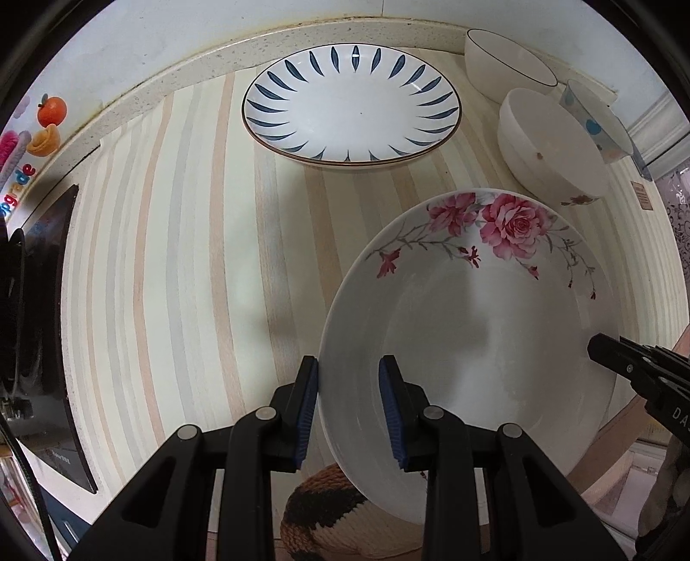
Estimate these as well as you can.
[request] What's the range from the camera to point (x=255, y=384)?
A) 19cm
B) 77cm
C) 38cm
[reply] A)
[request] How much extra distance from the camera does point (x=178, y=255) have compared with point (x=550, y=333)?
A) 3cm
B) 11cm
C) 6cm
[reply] C)
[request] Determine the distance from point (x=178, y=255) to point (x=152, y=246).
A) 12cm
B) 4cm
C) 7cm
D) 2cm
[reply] B)
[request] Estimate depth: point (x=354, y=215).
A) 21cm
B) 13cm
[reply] A)
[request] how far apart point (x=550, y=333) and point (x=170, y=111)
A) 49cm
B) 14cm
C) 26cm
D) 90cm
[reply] A)
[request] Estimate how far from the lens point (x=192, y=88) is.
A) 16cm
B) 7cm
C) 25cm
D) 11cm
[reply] C)
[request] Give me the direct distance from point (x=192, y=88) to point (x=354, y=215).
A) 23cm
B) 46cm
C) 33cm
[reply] C)
